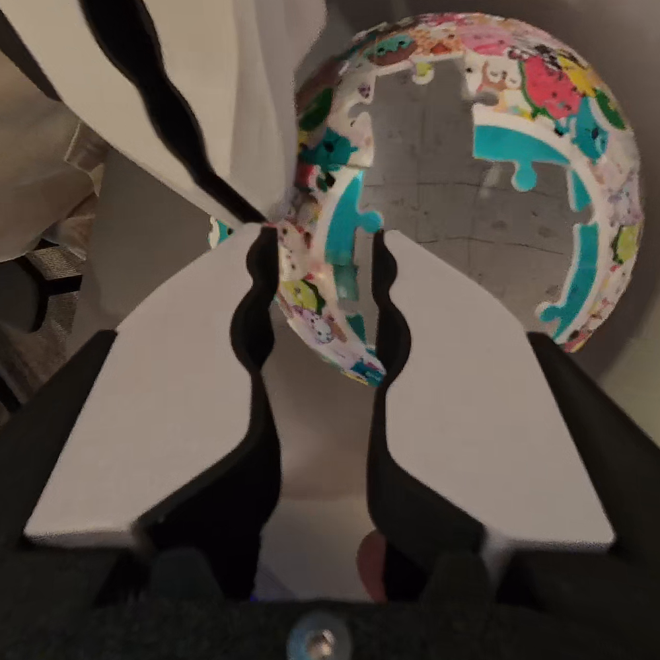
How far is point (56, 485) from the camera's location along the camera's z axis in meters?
0.07

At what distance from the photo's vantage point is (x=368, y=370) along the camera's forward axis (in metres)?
0.16

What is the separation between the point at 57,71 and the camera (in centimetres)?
12.3

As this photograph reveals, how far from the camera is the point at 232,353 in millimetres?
88

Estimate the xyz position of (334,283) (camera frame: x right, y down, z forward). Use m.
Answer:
(0.001, -0.014, 0.146)

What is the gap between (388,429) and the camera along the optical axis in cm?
7.7

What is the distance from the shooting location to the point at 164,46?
0.356 ft

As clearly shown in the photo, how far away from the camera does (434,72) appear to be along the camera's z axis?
5.12 inches

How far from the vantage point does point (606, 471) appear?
0.07m

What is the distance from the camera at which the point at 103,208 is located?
1.401ft
